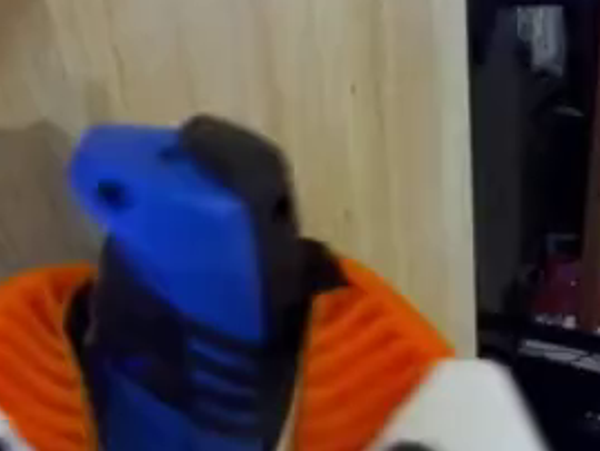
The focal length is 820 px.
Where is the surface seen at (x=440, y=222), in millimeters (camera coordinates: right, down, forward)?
(72, -1, 447)

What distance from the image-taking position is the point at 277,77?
12.01 inches

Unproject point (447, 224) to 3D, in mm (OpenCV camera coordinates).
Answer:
(77, 0, 456)

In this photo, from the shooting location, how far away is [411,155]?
0.410 meters

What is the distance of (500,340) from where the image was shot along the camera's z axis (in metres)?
2.569

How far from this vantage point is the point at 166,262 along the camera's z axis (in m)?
0.166

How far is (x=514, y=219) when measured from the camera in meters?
3.356

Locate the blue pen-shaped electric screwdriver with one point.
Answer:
(179, 313)

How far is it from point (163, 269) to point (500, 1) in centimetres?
128.4

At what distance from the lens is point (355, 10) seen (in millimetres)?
351

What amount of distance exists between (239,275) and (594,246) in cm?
124.1

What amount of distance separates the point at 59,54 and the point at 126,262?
76mm

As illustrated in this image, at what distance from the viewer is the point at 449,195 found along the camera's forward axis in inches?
17.94

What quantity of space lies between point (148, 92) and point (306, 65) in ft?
0.307

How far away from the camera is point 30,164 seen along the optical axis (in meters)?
0.207
